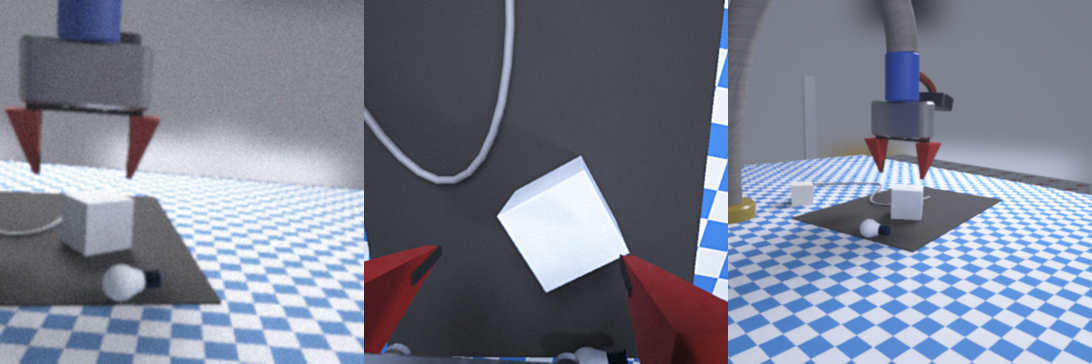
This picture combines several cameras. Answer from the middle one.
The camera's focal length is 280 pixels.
- offset from gripper axis to the cube at (562, 225): Right 1.4 centimetres, up 0.6 centimetres
- offset from gripper axis to the bulb at (600, 356): Right 3.9 centimetres, down 10.9 centimetres
- forward fingertip travel left to the cube at (562, 225): 1.8 centimetres
